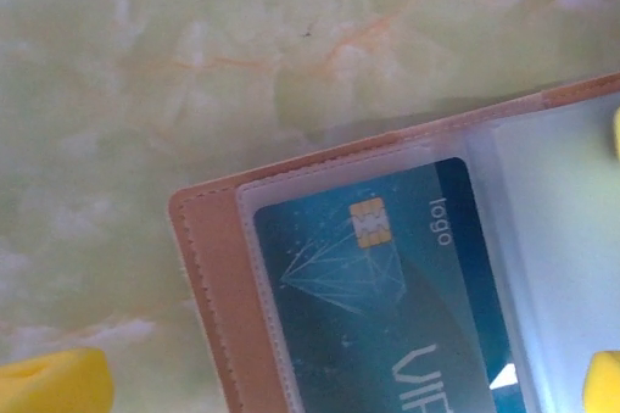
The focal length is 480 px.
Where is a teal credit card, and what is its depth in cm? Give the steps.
Position in the image: (378, 262)
Edges: (292, 368), (502, 317)
Size in pixels = sqrt((502 - 292)**2 + (368 - 317)**2) = 216 px
Real size ~ 5.5 cm
Distance from the camera = focal length * real size / size in pixels = 480 * 5.5 / 216 = 12.2 cm
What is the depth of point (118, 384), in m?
0.121
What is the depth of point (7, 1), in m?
0.119
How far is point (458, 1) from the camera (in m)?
0.130
